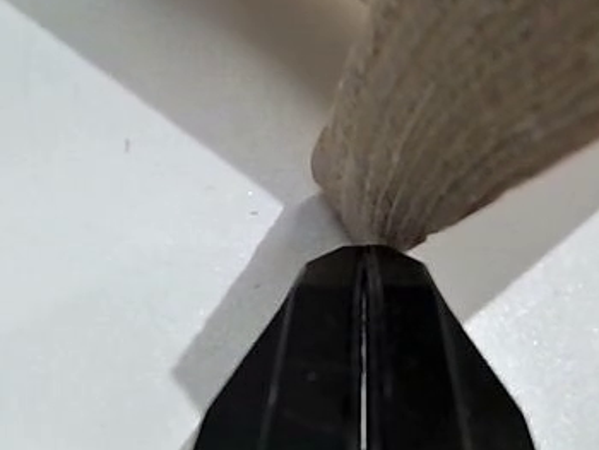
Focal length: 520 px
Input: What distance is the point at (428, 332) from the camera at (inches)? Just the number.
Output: 2.5
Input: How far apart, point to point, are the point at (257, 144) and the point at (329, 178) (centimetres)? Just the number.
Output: 2.3
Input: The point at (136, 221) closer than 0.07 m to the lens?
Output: No.
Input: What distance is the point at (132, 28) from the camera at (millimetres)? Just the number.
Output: 131
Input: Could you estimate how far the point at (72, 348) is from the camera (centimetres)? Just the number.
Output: 9.8
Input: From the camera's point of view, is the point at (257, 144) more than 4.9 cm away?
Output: Yes.
